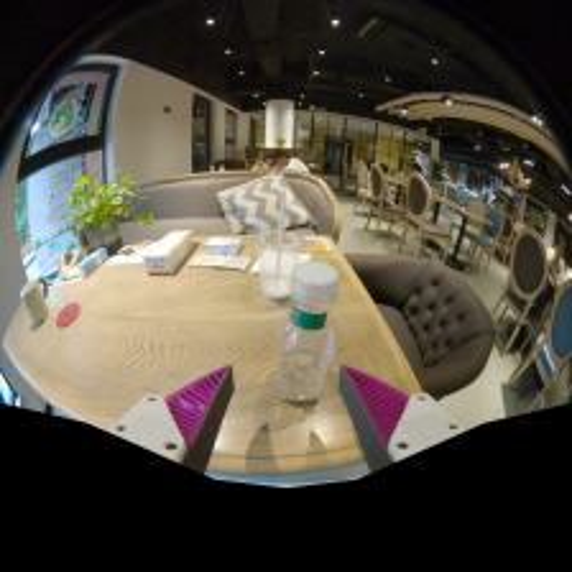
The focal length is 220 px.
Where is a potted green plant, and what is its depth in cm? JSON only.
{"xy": [113, 197], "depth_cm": 50.0}
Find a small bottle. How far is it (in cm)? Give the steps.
Position in the image: (307, 343)
Endpoints: (282, 329), (333, 332)
Apparent span = √((333 - 282)² + (332 - 329)²) = 51 px
Real span ≈ 4.9 cm
Distance = focal length × real span / apparent span = 220 × 4.9 / 51 = 21.1 cm
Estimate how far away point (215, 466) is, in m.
0.163
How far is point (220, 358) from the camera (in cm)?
29.2
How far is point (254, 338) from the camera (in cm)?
32.9
